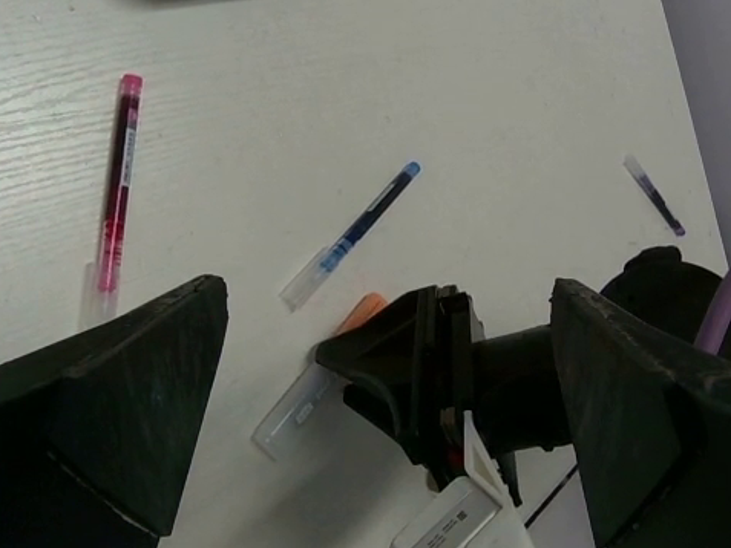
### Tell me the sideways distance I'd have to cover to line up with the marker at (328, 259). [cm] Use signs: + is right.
-4.5

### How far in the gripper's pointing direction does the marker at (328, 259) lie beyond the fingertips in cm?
14.1

